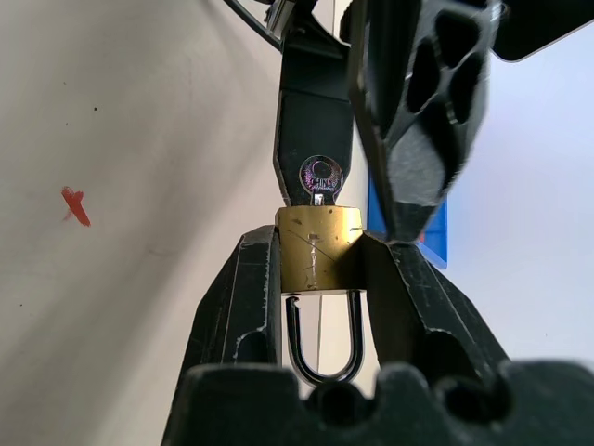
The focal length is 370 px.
Looking through the camera, the brass padlock located at (320,247) is about 9.9 cm away.
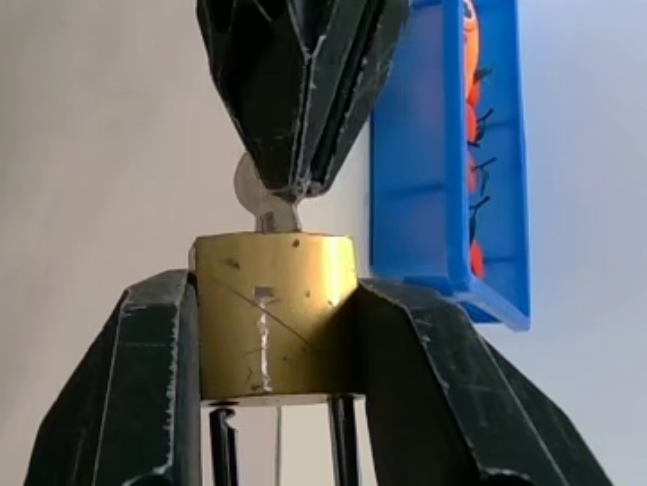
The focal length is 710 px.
Looking through the camera, the small silvery key located at (264,192) is about 10.9 cm away.
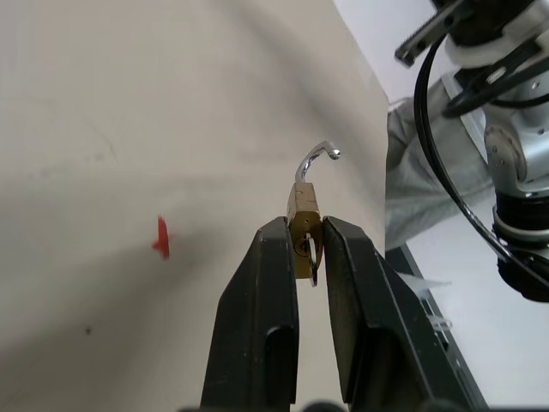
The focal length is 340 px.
Looking through the camera, the point at (3,289) is about 10.1 cm away.
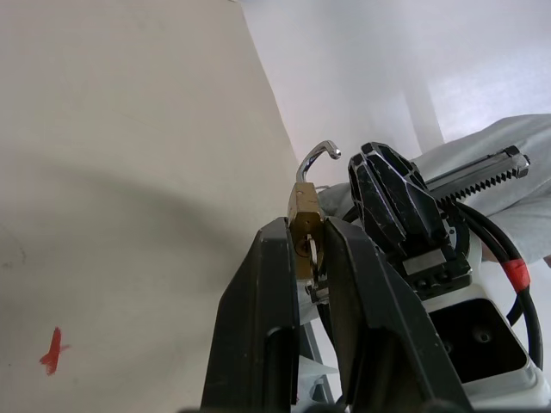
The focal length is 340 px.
Looking through the camera, the padlock located at (304,216) is about 10.0 cm away.
